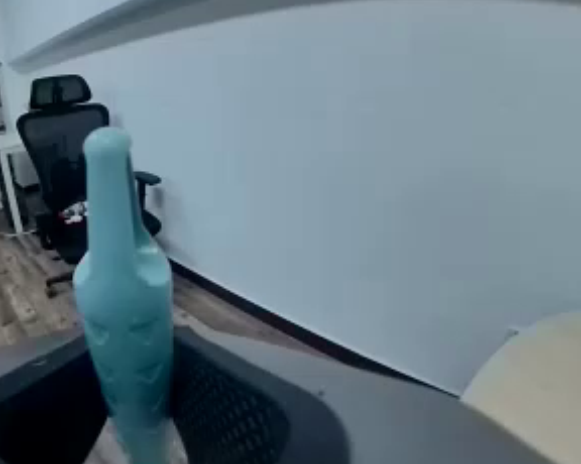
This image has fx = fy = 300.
Which is more close to camera, the point at (23, 307) or the upright teal broom handle seen at (120, 261)?
Answer: The upright teal broom handle seen at (120, 261)
Please determine whether the point at (146, 277) is closer to the camera than the point at (7, 17).
Answer: Yes
How long would a straight line from the upright teal broom handle seen at (120, 261) to the point at (261, 99) be, in m?
Answer: 1.141 metres
what depth is the point at (364, 168) at
Give it in m.
Answer: 1.049 metres
Which one is closer up, the point at (186, 190) or the point at (261, 99)?
Answer: The point at (261, 99)
What's the distance to the point at (257, 329) from the camera position, in m?
Answer: 1.478 metres
How far does the point at (7, 17) sit from the point at (186, 190), in m?
Answer: 2.451 metres
